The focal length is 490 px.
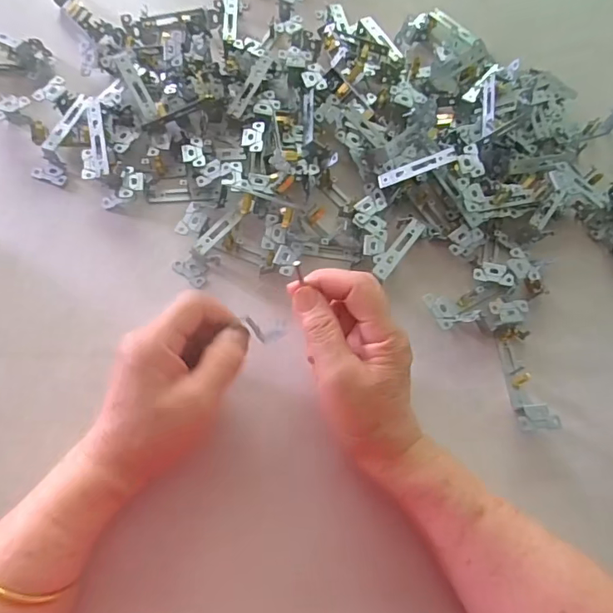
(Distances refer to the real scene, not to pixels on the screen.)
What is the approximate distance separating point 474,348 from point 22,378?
36.8 cm

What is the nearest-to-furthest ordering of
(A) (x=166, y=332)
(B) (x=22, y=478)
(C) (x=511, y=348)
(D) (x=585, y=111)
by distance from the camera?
(A) (x=166, y=332)
(B) (x=22, y=478)
(C) (x=511, y=348)
(D) (x=585, y=111)

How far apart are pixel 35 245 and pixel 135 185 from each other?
0.102 m

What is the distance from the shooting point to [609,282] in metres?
0.447

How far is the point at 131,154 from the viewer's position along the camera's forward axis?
1.509 feet

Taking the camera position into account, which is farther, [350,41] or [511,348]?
[350,41]

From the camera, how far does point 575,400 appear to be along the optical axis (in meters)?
0.406

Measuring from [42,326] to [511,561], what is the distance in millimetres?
381

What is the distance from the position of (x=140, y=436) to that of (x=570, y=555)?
27.6cm

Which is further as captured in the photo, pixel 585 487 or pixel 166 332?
pixel 585 487

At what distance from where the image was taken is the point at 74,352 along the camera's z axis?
391 mm

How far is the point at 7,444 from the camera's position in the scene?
1.194 ft

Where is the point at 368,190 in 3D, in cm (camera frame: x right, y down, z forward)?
(5.9, -11.1, 46.4)

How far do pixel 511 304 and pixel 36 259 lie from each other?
408mm

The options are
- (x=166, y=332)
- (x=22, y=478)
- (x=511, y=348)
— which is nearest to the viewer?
(x=166, y=332)

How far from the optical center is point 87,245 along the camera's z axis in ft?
1.397

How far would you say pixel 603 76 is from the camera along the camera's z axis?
520mm

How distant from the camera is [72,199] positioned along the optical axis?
0.443 meters

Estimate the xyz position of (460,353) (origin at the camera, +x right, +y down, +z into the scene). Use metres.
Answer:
(0.130, 0.040, 0.410)

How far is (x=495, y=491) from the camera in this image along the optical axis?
14.40 inches

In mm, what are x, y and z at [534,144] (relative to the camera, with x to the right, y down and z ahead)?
(221, -157, 471)

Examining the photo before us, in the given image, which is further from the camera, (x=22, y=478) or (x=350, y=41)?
(x=350, y=41)

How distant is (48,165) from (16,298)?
5.25 inches
